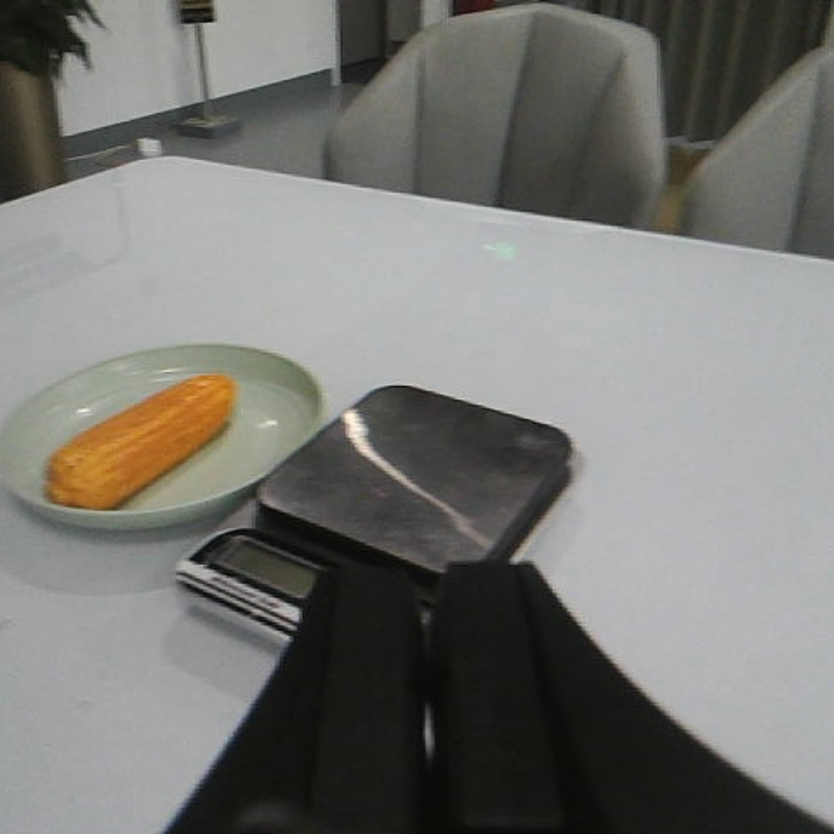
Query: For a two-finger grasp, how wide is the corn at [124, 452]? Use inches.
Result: 1.7 in
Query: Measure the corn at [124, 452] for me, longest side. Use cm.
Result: 13.3 cm
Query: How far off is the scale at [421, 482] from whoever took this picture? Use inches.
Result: 17.8 in
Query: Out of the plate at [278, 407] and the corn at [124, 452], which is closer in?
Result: The corn
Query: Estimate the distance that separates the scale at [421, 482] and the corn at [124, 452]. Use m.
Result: 0.171 m
